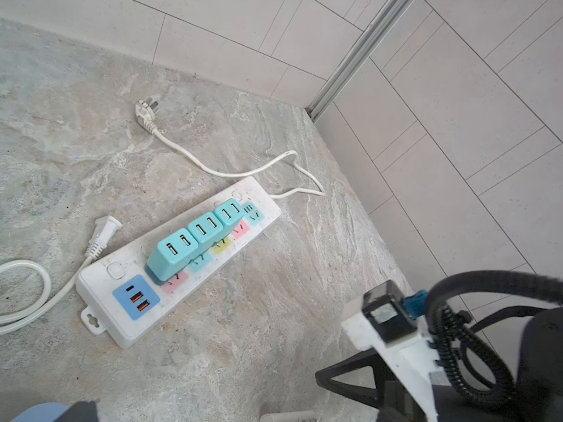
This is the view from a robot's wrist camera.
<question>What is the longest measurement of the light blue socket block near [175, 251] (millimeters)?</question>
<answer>51 millimeters</answer>
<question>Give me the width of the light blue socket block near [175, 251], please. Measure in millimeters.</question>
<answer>31 millimeters</answer>
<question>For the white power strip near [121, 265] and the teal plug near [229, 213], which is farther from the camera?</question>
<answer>the teal plug</answer>
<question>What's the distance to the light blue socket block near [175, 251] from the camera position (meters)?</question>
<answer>0.282 meters</answer>
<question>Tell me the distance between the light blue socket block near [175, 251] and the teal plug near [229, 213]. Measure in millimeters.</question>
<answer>86 millimeters</answer>
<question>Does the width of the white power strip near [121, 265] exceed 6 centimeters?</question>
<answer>yes</answer>
